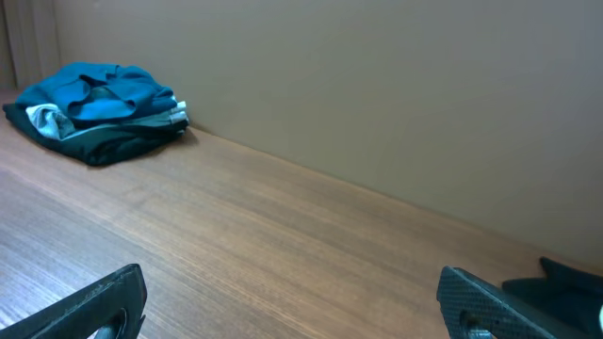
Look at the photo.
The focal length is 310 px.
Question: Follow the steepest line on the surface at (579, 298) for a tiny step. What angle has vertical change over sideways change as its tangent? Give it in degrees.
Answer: 4

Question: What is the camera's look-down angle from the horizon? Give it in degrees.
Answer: 24

